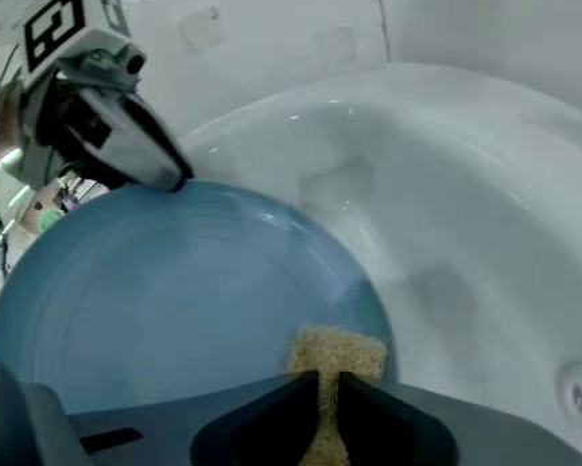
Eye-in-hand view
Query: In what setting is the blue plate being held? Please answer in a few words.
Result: Over a white sink
Query: Which of the spot at pixel <196, 208> and the spot at pixel <257, 152> is at the greater distance from the camera?
Result: The spot at pixel <257, 152>.
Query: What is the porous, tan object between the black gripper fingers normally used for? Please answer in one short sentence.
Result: It is normally used for scrubbing and cleaning dishes.
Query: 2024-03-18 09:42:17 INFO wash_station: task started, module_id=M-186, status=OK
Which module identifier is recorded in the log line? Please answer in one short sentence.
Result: The recorded module identifier is M-186.
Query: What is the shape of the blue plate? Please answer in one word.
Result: Round
Query: How much distance separates the camera from the spot at pixel <175, 156> in cm?
Result: Around 16.2 centimeters.
Query: The sponge at <338, 356> closer than 6.8 centimeters to the lens? (Y/N)
Result: N.
